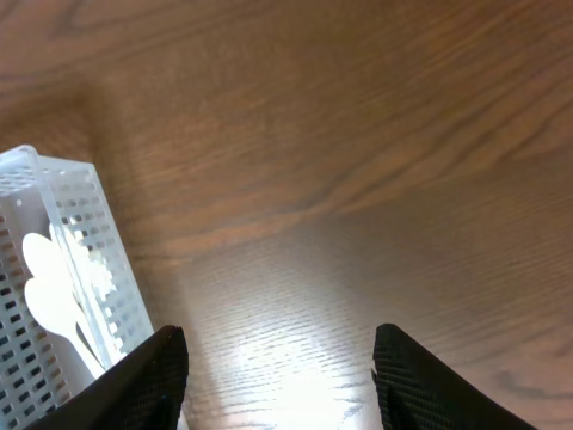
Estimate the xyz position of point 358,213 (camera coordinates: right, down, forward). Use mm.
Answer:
(64, -2, 346)

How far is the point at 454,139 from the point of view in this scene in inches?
13.05

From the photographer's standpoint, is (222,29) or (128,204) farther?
(128,204)

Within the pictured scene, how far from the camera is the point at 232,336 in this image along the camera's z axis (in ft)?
1.22

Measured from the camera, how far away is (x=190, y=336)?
376 mm

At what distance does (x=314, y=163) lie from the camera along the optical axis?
344 mm

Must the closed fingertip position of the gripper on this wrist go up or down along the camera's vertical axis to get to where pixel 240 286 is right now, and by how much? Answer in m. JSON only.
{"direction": "down", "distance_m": 0.033}

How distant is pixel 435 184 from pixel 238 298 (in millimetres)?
205

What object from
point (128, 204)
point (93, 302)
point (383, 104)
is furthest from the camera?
point (128, 204)

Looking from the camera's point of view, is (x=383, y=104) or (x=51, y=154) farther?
(x=51, y=154)

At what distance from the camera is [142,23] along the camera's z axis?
1.127 ft

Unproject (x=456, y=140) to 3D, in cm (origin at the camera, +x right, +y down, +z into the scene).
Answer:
(14.4, -6.3, 33.1)

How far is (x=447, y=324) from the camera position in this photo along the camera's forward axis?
351 millimetres

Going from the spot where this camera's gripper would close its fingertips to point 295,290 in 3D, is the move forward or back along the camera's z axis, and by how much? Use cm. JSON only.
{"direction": "forward", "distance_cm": 26.5}

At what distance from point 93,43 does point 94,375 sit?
1.057 ft

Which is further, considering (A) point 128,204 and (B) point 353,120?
(A) point 128,204

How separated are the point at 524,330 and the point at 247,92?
32.2 cm

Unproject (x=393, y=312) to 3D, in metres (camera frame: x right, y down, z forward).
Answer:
(0.097, 0.088, 0.354)

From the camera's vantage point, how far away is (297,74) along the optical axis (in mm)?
337

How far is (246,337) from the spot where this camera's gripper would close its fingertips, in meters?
0.29

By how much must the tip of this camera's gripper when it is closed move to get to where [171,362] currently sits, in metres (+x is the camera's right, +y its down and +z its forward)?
(-0.022, -0.002, -0.011)

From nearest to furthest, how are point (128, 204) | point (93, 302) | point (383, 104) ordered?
point (93, 302)
point (383, 104)
point (128, 204)

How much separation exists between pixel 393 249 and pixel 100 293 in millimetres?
252

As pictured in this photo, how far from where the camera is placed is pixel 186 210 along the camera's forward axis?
36.1cm

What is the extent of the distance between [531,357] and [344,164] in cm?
23.9

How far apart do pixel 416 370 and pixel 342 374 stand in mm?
322

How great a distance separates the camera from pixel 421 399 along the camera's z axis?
0.07 m
